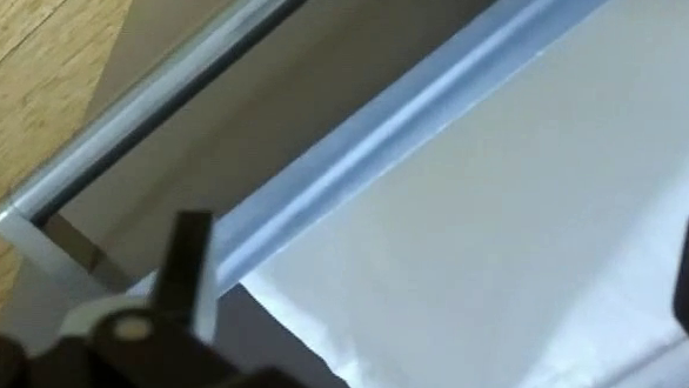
The range from the camera to the white liner at [619, 112] is 459mm.
In camera coordinates, the point at [487, 175] has a depth of 451mm.
Comparing the point at [423, 327] and the point at [1, 147], the smaller distance from the camera belongs to the point at [423, 327].
